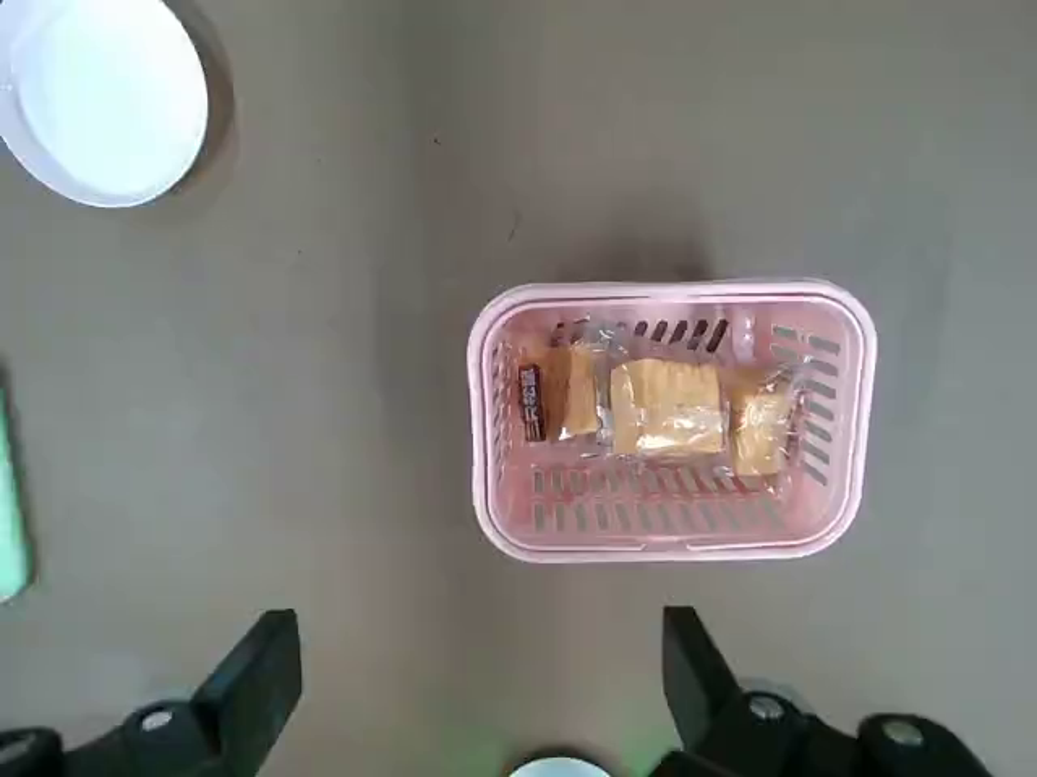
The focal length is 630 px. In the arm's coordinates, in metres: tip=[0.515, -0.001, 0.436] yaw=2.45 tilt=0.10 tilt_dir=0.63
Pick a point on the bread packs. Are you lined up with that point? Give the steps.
Bread packs: at (666, 410)
Spot straight below the gripper: (522, 362)
Error right in the picture ≈ 0.108 m
Error up in the picture ≈ -0.026 m
Picture right, in the arm's axes = (cos(yaw), sin(yaw)) = (cos(2.45), sin(2.45)) = (-0.770, 0.638)
Picture up, in the arm's axes = (-sin(yaw), cos(yaw)) = (-0.638, -0.770)
Move = error right * picture right + error up * picture up = 0.108 * (-0.770, 0.638) + (-0.026) * (-0.638, -0.770) = (-0.067, 0.089) m
New position = tip + move = (0.515, -0.001) + (-0.067, 0.089) = (0.448, 0.088) m
Distance to move = sqrt((-0.067)^2 + 0.089^2) = 0.111 m
Lined up (within 0.02 m)? 0.111 >= 0.02, so no
